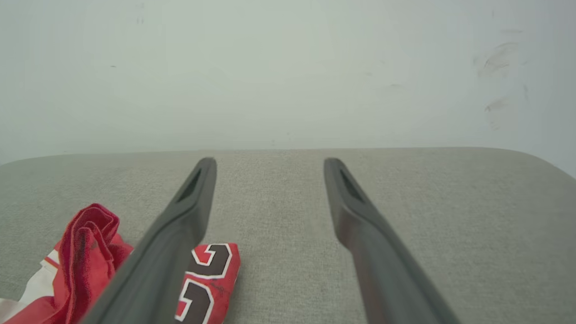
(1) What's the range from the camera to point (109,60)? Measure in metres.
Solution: 0.630
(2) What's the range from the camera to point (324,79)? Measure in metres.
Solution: 0.596
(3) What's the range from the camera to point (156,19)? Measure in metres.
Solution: 0.575
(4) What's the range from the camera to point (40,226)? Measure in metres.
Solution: 0.327
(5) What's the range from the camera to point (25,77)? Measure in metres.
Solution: 0.680
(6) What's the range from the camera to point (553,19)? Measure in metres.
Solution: 0.497
